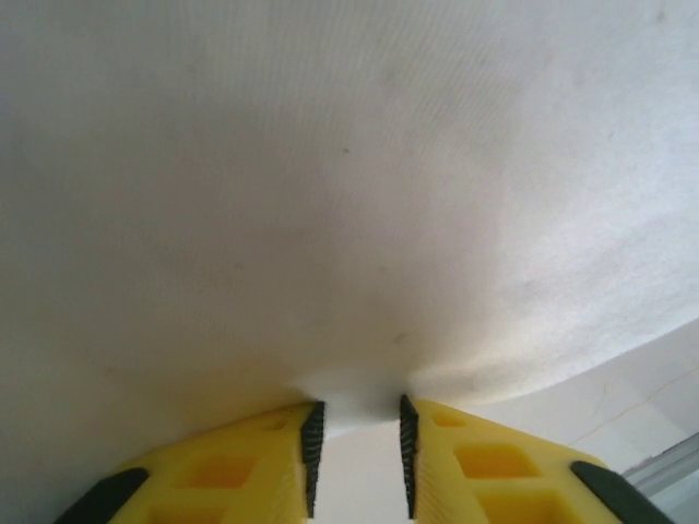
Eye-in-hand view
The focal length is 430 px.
Q: Is the white t-shirt at (350, 197) less than 30mm from the camera? True or false?
A: false
Q: Estimate the camera's range to the spot at (210, 390). (Unit: millimetres) Tell me briefly.
A: 76mm from the camera.
Q: What depth would a depth sensor at the camera report for the spot at (335, 234) (millimetres)? Tell me briefly.
A: Estimated at 67mm.
Q: What's the z-distance of the spot at (180, 476) from the camera (millimetres)? Tell me briefly.
A: 63mm from the camera.
